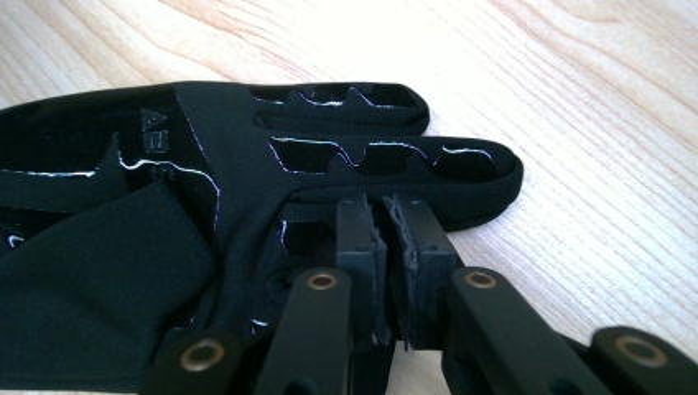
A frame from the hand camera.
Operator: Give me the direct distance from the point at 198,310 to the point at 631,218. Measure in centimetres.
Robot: Around 13.0 cm.
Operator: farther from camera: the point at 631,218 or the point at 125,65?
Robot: The point at 125,65.
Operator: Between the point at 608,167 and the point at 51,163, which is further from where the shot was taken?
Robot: The point at 608,167.
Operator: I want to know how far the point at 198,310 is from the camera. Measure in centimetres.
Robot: Around 8.8 cm.
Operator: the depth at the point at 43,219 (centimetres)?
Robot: Around 9.4 cm.
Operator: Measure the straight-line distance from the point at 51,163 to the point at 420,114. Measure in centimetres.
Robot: Around 9.9 cm.
